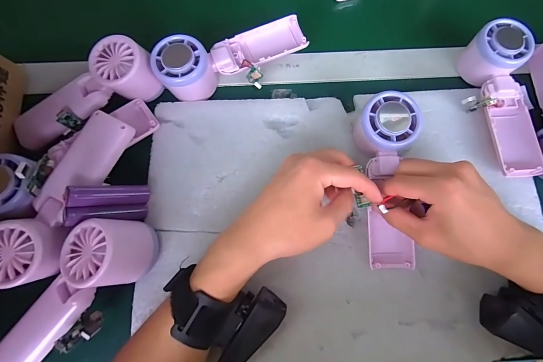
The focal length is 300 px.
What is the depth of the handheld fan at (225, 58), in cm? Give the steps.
Endpoints: (152, 72), (308, 46)
True size ≈ 17.3 cm
Size in the image = √((308 − 152)² + (72 − 46)²) = 158 px
Depth = focal length × true size ÷ size in the image = 300 × 17.3 ÷ 158 = 32.8 cm
